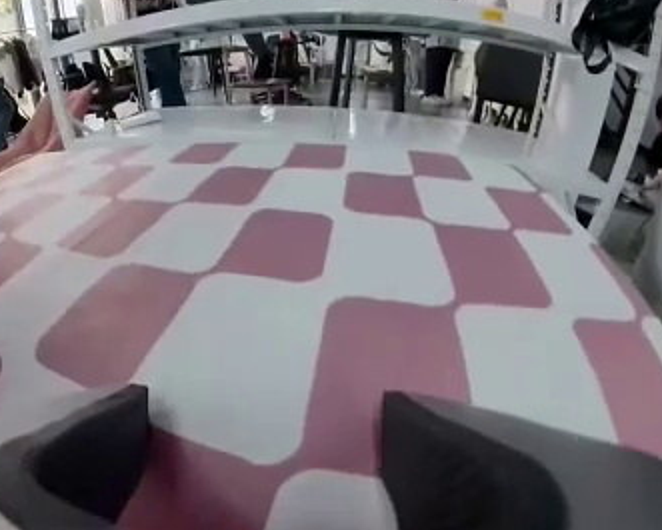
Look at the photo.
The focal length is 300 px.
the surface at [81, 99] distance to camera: 1.09 m
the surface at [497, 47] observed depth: 1.42 m
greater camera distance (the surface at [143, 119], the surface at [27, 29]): the surface at [27, 29]
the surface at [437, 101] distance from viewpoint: 4.26 m
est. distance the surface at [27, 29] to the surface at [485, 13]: 5.53 m
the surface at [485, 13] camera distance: 0.60 m
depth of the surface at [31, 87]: 2.38 m
